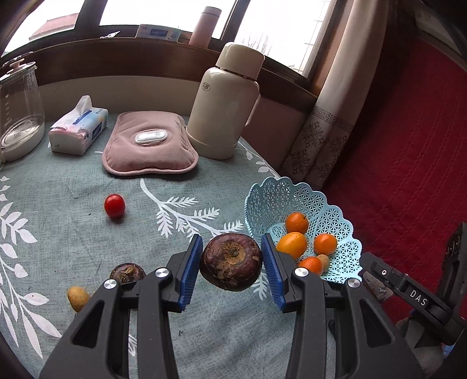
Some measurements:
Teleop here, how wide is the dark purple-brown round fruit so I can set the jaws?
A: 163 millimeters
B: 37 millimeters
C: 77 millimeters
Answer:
B
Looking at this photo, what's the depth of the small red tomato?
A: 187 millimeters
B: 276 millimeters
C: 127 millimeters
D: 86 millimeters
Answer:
A
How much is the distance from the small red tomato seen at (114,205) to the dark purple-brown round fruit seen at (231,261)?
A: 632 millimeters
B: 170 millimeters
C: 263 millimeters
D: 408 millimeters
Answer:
B
